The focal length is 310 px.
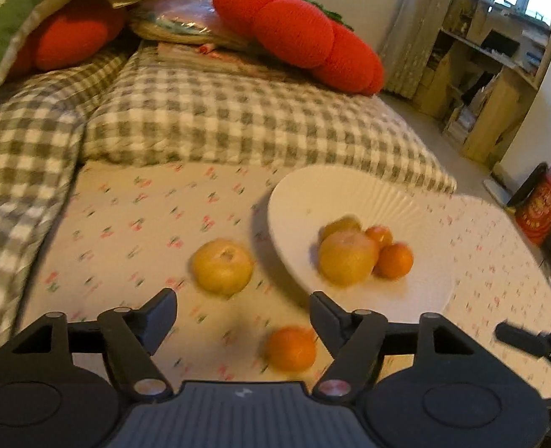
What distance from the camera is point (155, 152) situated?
34.5cm

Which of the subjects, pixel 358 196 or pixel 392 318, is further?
pixel 358 196

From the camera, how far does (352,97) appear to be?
529 mm

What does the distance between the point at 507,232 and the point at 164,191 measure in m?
0.63

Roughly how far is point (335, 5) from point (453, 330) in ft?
8.08

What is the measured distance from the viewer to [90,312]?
214 millimetres

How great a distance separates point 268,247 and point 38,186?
0.24 m

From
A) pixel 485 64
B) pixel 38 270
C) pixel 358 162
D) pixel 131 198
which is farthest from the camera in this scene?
pixel 485 64

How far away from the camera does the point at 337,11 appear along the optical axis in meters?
1.91

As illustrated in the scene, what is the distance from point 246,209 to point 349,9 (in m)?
2.30

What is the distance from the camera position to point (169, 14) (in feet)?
1.49

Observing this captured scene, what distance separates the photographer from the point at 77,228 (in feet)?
0.86

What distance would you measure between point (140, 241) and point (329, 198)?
0.692ft

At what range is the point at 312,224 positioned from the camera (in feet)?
1.07

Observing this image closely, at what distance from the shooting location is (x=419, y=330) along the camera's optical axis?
0.08 meters

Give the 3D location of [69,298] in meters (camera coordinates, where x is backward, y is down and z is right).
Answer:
(-0.214, 0.063, -0.171)

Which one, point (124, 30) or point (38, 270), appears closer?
point (38, 270)

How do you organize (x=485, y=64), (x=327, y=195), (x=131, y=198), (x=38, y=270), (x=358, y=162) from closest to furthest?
(x=38, y=270) < (x=131, y=198) < (x=327, y=195) < (x=358, y=162) < (x=485, y=64)

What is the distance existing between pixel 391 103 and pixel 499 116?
826 millimetres

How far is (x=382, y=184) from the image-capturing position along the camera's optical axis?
38.1 centimetres

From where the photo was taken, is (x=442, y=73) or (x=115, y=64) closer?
(x=115, y=64)

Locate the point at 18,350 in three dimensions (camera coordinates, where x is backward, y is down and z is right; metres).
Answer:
(-0.059, 0.036, -0.070)

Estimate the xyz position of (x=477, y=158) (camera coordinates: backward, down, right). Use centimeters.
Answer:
(-180.1, -44.5, 141.5)
